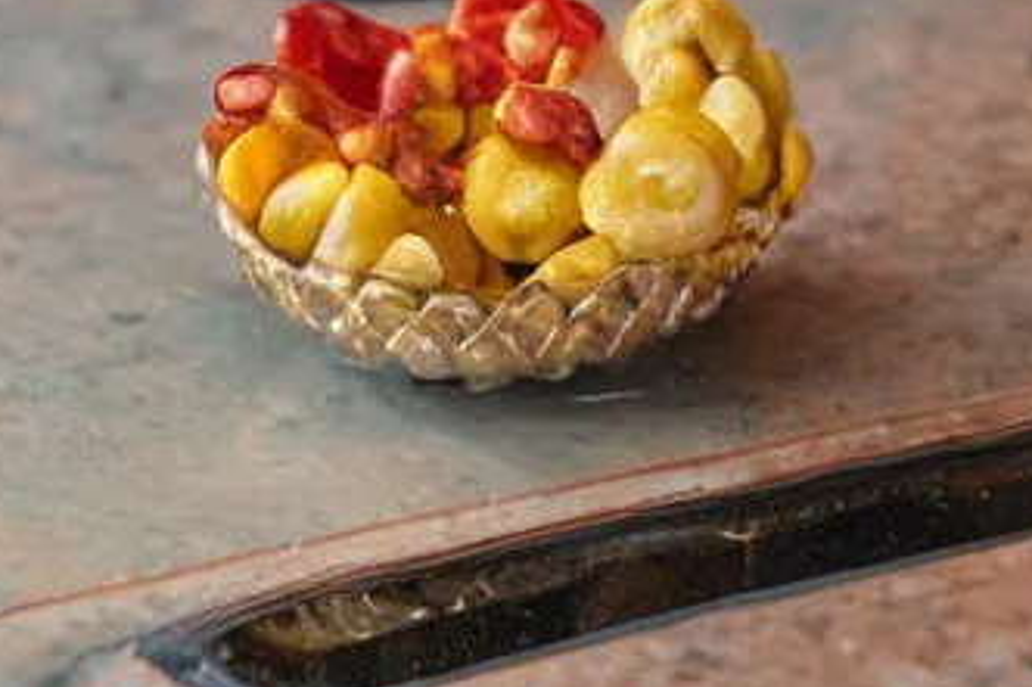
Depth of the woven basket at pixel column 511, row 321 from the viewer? Its depth is about 40.7 centimeters.
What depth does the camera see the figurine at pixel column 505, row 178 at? Somewhere near 40.9 centimeters.
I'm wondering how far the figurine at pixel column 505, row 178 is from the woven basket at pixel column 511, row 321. Around 1.2 centimeters, point to point.
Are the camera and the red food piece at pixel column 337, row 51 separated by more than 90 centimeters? no
